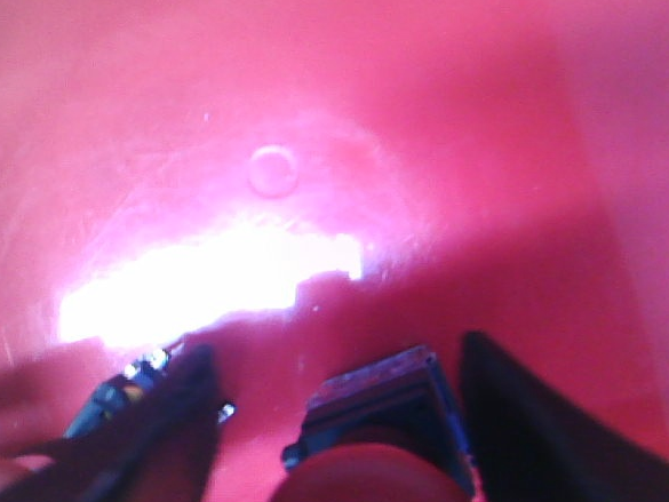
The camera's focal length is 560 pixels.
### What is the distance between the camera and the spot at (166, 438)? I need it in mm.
82 mm or so.

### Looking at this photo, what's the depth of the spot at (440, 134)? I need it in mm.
Maybe 157 mm.

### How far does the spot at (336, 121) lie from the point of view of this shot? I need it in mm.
About 161 mm.

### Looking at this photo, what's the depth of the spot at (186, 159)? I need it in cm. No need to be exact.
It's 17 cm away.

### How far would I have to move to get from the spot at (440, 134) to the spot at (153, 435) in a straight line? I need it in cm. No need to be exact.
Roughly 11 cm.

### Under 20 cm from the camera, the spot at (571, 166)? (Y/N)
Y.

